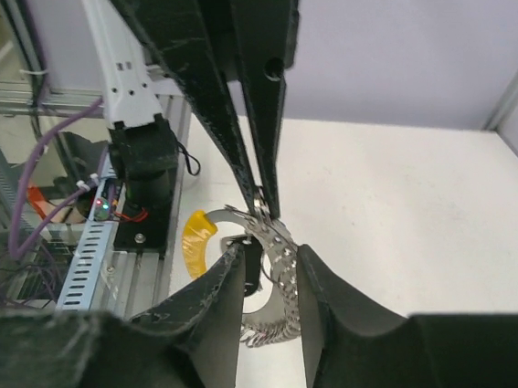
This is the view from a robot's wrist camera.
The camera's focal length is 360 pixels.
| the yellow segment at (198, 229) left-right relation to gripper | left |
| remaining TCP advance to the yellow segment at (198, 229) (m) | 0.038 |
